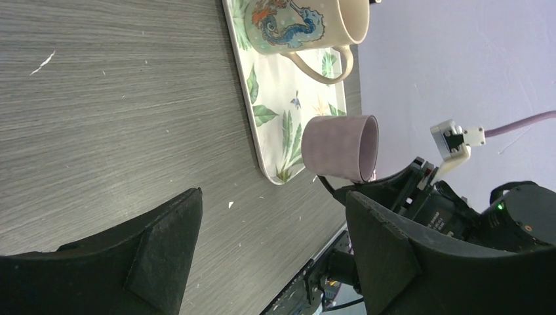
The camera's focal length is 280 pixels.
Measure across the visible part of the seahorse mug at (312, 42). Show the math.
True size: about 14.3 cm
Endpoints: (250, 42), (360, 42)
Size in the image = 360 - 250 = 110 px
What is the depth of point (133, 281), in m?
0.078
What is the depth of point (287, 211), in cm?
48.6
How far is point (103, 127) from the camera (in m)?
0.246
